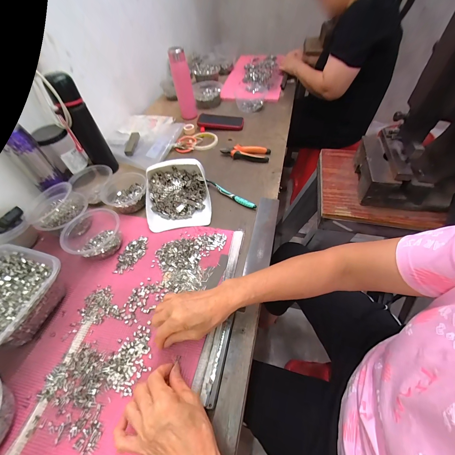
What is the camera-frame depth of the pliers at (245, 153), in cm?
68.3
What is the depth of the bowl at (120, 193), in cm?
57.5
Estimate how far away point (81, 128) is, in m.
0.564
